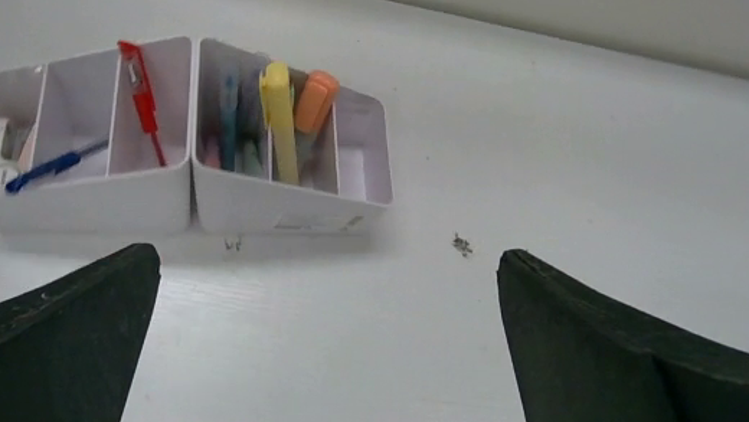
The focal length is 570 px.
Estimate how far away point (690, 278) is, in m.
0.539
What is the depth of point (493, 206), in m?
0.521
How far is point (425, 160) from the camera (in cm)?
52.5
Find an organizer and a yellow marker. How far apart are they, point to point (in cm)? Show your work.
Organizer: at (78, 98), depth ≈ 40.5 cm
Yellow marker: at (272, 79), depth ≈ 34.1 cm
Gap in the image plane ≈ 14.9 cm
Depth gap = 40.5 - 34.1 = 6.4 cm
Straight-line distance = sqrt(gap in the image plane^2 + depth gap^2) = sqrt(14.9^2 + 6.4^2) = 16.2 cm
